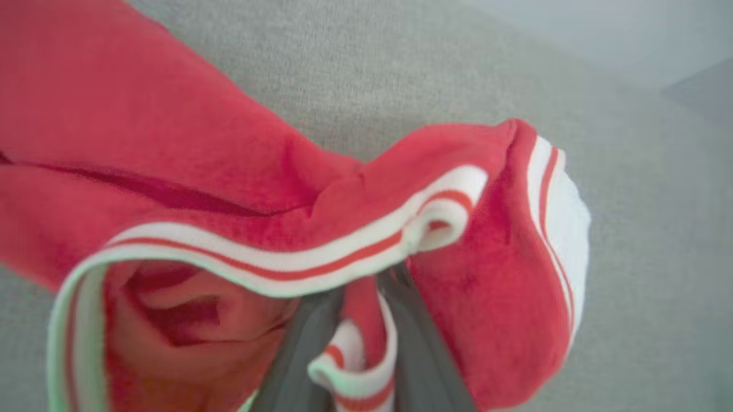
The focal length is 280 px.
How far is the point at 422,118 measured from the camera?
0.177 metres

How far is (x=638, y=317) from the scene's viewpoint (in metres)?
0.197

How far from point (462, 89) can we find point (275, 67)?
12.2cm

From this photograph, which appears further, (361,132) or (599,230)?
(599,230)

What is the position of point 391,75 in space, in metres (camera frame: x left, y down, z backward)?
(-0.016, -0.078, -0.179)

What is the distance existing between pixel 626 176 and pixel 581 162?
5.6cm

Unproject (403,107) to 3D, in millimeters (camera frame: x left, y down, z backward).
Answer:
(-24, -56, -175)

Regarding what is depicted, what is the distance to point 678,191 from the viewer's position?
0.251 meters

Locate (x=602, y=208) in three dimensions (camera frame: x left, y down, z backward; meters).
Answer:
(-0.183, 0.009, -0.212)

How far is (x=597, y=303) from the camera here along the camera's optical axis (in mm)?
189

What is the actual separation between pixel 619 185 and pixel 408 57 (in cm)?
20.3

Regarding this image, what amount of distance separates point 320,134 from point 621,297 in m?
0.241

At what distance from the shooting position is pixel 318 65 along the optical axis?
16.6cm

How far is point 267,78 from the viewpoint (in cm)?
15.5

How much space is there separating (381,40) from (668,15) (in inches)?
16.02

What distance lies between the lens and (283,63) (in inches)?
6.29

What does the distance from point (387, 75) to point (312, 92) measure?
0.167 ft

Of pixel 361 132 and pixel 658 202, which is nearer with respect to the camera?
pixel 361 132

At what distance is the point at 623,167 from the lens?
0.230 m

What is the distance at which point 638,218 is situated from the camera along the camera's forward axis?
0.222m
